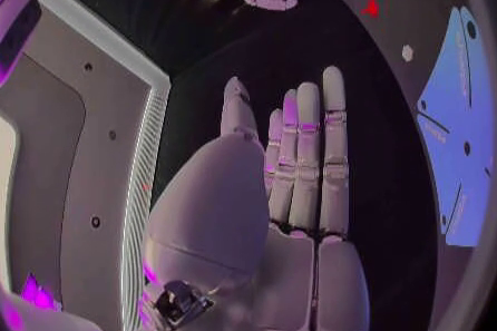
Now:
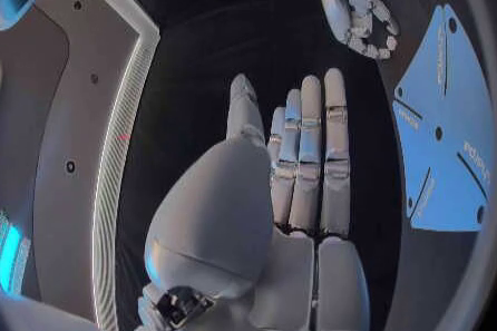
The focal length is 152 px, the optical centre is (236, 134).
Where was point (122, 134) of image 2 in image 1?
[144, 184]
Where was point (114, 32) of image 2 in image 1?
[126, 87]
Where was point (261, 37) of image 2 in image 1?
[269, 67]
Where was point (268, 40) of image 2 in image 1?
[276, 69]
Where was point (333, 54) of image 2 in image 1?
[344, 67]
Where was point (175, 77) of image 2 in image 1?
[190, 123]
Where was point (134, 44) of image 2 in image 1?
[147, 95]
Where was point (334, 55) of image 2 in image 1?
[346, 67]
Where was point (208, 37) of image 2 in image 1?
[218, 77]
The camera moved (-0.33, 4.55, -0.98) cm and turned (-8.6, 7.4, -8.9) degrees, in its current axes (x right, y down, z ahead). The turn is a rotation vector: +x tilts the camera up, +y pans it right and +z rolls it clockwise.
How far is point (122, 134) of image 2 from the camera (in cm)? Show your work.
Match in image 1: (144, 184)
Lens distortion: too large to triangulate
Estimated depth ≈ 107.2 cm
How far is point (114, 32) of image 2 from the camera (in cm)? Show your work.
Match in image 1: (126, 87)
Lens distortion: too large to triangulate
Estimated depth ≈ 95.8 cm
